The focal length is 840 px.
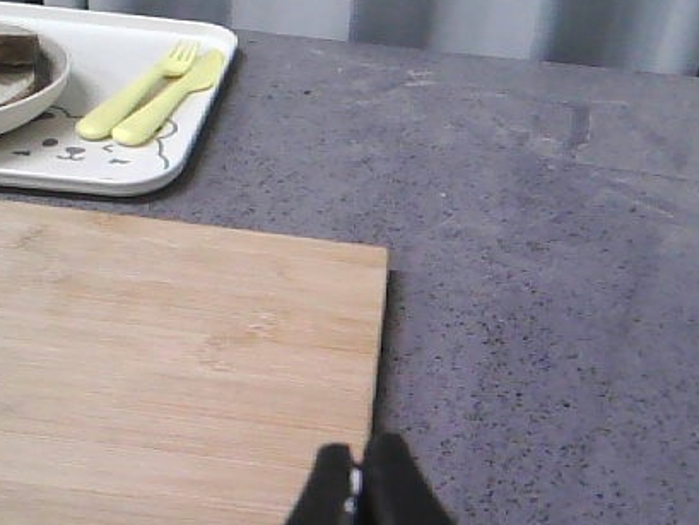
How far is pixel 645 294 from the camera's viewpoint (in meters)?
0.440

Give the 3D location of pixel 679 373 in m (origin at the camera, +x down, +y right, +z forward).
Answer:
(0.051, 0.152, 0.389)

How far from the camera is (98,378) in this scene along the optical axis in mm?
335

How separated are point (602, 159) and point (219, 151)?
254 mm

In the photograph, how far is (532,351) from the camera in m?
0.394

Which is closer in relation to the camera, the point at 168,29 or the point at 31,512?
the point at 31,512

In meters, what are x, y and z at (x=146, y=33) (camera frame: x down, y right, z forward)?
(-0.182, -0.161, 0.673)

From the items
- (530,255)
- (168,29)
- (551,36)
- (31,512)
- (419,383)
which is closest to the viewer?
(31,512)

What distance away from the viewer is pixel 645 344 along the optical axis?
15.96 inches

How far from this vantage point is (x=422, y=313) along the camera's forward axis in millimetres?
411

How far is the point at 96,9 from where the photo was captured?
0.736 meters

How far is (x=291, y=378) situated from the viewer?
34.3cm

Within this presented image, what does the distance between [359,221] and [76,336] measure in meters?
0.181

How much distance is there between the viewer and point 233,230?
16.87 inches

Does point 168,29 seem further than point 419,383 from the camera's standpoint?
Yes

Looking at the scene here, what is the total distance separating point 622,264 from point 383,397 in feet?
0.587

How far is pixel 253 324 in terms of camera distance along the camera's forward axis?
14.55 inches

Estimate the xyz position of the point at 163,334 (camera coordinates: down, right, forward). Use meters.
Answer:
(0.031, -0.080, 0.360)

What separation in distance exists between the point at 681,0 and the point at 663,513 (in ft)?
1.647

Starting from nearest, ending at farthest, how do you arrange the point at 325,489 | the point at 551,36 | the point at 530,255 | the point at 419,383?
the point at 325,489, the point at 419,383, the point at 530,255, the point at 551,36

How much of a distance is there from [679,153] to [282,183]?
11.01 inches

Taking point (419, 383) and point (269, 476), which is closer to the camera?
point (269, 476)
